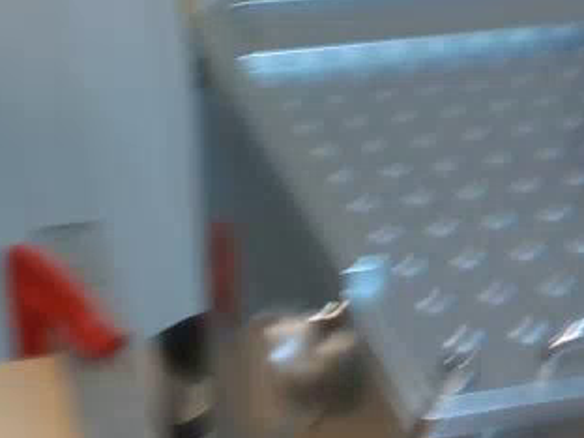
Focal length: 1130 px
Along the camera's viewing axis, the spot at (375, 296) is 30.8 centimetres out.
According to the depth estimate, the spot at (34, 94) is 119.6 centimetres from the camera.
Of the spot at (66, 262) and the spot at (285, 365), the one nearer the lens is the spot at (285, 365).
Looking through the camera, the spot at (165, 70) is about 122.6 centimetres away.
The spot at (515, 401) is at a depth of 27.1 centimetres.
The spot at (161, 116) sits 125.3 centimetres from the camera.
